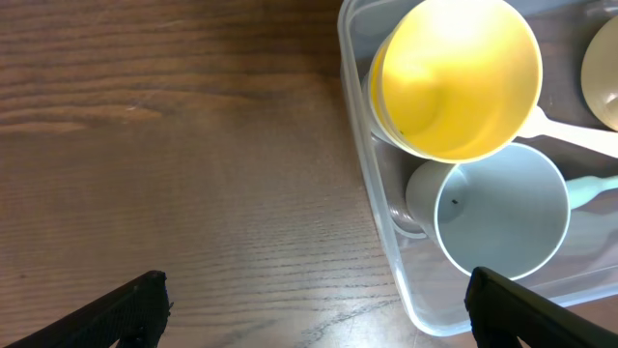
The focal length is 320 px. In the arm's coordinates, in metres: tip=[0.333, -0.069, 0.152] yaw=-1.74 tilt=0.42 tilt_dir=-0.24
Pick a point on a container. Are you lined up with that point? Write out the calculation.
Container: pixel (575, 279)
Going straight down, the gripper lands at: (308, 209)
Error right in the picture ≈ 0.234 m
Error up in the picture ≈ -0.061 m
Picture right, in the arm's axes = (cos(yaw), sin(yaw)) = (cos(-1.74), sin(-1.74)) = (-0.168, -0.986)
Picture up, in the arm's axes = (-sin(yaw), cos(yaw)) = (0.986, -0.168)
Move = error right × picture right + error up × picture up = 0.234 × (-0.168, -0.986) + (-0.061) × (0.986, -0.168) = (-0.099, -0.220) m
Target = tip + move = (0.333, -0.069) + (-0.099, -0.220) = (0.234, -0.289) m
Length of the move = √((-0.099)² + (-0.220)²) = 0.241 m
Lined up (within 0.02 m)? 0.241 ≥ 0.02, so no
